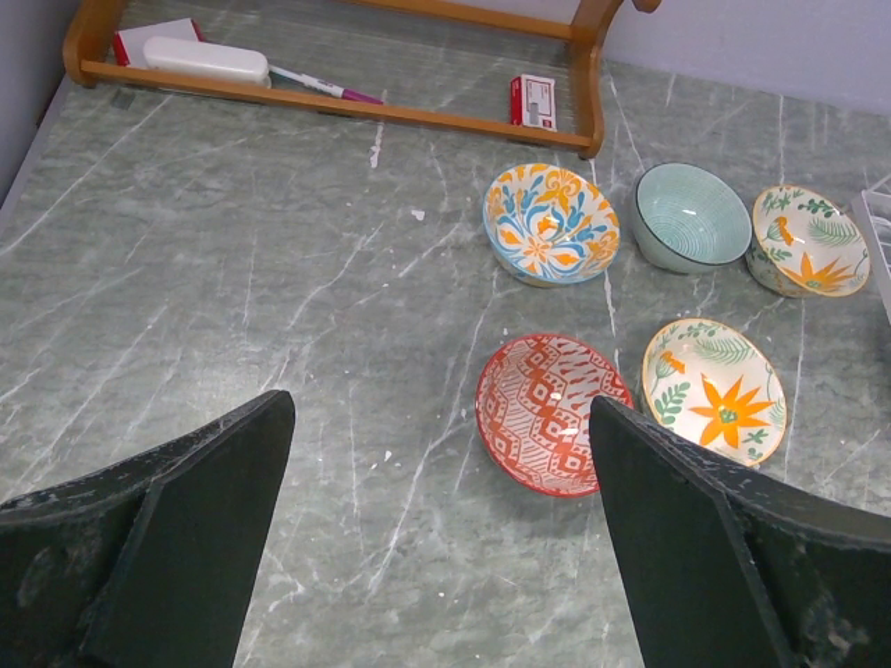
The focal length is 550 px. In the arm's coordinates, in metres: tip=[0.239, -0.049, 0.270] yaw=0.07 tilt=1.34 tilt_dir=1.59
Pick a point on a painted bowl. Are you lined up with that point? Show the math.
Painted bowl: at (713, 390)
Spot straight below the gripper: (373, 527)
Gap right in the image ≈ 0.279 m
Gap up in the image ≈ 0.117 m
Image right, in the arm's axes = (cos(yaw), sin(yaw)) = (cos(0.07), sin(0.07)) = (0.998, 0.070)
Image up, in the arm's axes = (-sin(yaw), cos(yaw)) = (-0.070, 0.998)
Move = gap right × image right + gap up × image up = 0.279 × (0.998, 0.070) + 0.117 × (-0.070, 0.998) = (0.270, 0.136) m
New position = tip + move = (0.239, -0.049) + (0.270, 0.136) = (0.509, 0.087) m
Distance to move = √(0.270² + 0.136²) = 0.302 m
Lined up (within 0.02 m)? 0.302 ≥ 0.02, so no
